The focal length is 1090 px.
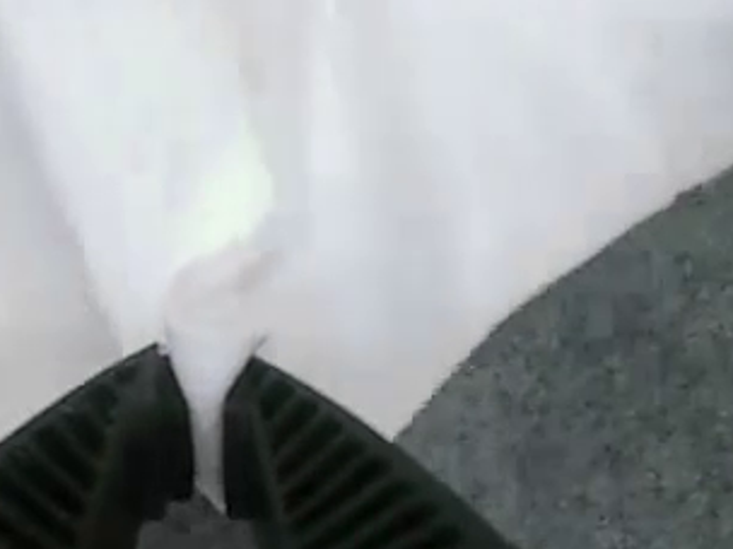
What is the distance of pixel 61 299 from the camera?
195 mm

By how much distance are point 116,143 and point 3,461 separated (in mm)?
83

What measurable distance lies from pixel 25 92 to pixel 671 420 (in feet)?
0.490

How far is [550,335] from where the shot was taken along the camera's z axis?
22.6cm

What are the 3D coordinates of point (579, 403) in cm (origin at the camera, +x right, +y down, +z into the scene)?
(4.4, 2.7, 23.4)

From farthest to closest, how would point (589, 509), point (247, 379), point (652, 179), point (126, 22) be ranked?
point (589, 509) → point (652, 179) → point (126, 22) → point (247, 379)

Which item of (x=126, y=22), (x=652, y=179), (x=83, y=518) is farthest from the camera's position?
(x=652, y=179)

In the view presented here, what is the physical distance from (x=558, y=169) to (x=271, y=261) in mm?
55

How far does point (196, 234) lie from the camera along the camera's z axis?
187mm

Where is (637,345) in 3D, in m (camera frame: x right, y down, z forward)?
(0.055, 0.014, 0.231)

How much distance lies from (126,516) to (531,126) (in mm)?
115

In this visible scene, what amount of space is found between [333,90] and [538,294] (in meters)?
0.063

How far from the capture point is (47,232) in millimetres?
189

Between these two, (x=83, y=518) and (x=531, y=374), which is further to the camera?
(x=531, y=374)

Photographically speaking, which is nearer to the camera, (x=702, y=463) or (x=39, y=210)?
(x=39, y=210)

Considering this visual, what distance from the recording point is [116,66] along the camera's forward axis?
0.177m

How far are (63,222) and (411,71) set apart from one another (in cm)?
6.6

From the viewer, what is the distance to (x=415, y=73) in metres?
0.188

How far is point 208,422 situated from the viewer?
0.427ft

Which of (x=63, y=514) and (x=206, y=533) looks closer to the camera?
(x=63, y=514)

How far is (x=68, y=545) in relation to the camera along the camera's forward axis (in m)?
0.099

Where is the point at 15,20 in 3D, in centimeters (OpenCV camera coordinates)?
(-5.6, -4.1, 17.1)

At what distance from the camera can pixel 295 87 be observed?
0.604 feet
